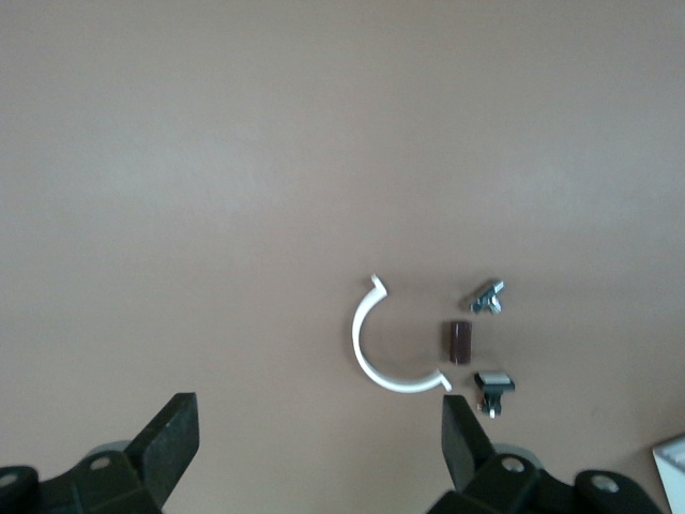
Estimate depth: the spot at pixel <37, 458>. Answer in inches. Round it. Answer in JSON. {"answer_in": 24}
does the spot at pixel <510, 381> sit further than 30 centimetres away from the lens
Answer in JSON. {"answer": true}
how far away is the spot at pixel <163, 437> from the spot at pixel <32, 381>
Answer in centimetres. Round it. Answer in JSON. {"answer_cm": 63}
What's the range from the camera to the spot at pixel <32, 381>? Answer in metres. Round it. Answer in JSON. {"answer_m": 0.60}
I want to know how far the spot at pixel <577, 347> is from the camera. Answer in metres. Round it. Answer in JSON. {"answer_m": 0.63}
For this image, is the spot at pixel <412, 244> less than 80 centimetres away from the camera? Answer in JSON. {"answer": true}
